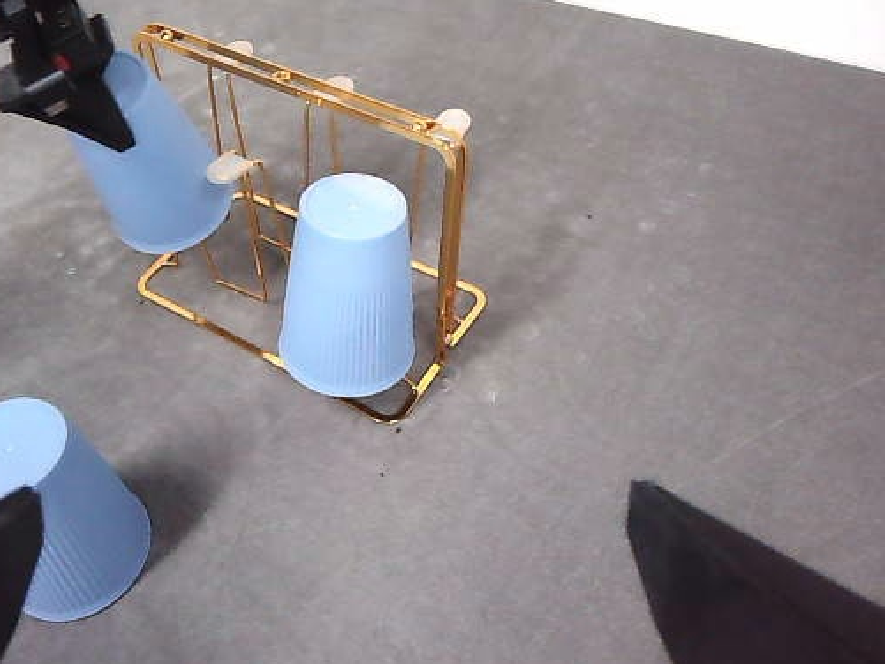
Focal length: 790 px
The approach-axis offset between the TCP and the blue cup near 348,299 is twenty-seven centimetres.
